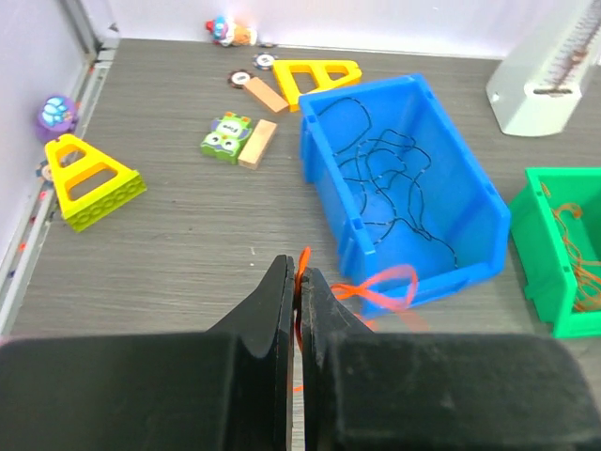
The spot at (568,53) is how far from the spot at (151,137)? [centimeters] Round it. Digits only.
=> 55
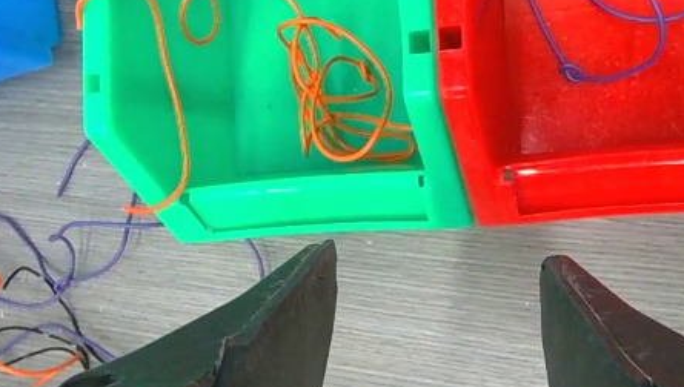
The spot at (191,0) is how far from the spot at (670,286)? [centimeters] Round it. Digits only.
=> 22
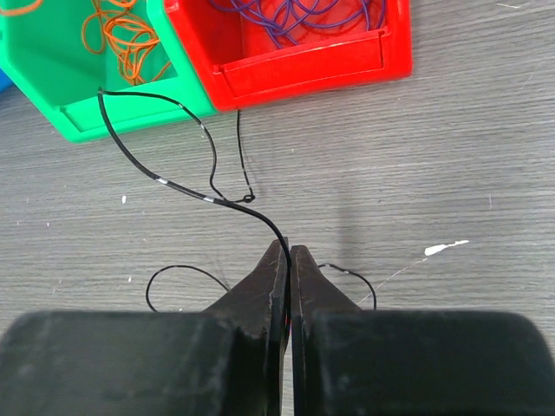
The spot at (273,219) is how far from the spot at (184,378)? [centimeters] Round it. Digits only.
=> 22
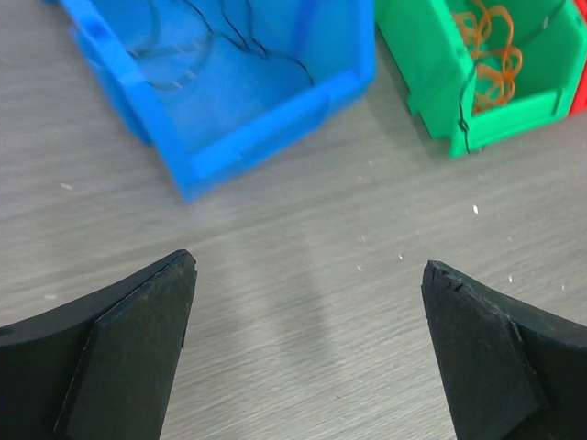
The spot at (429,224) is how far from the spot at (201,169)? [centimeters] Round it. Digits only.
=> 18
